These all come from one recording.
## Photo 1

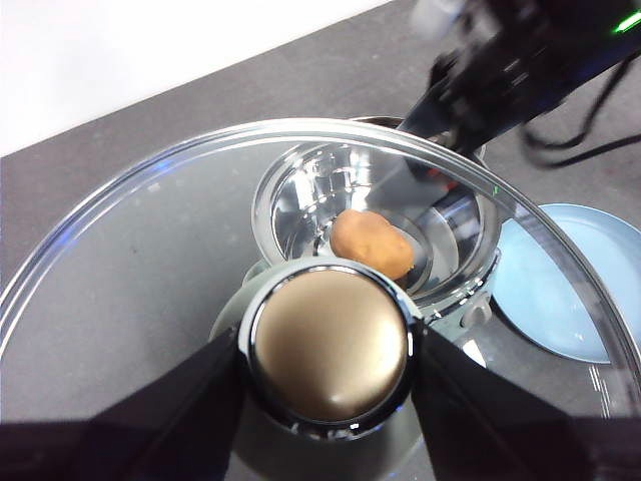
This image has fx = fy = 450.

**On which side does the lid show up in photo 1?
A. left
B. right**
A. left

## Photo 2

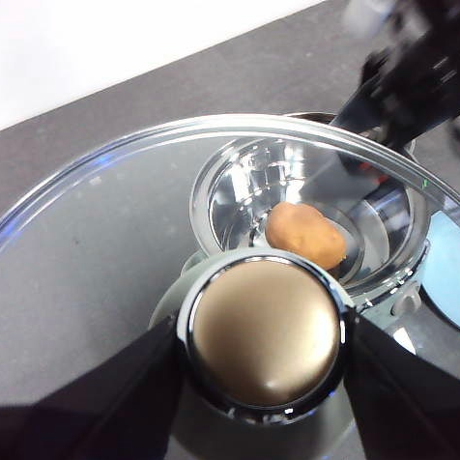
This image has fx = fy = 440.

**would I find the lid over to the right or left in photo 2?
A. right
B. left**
B. left

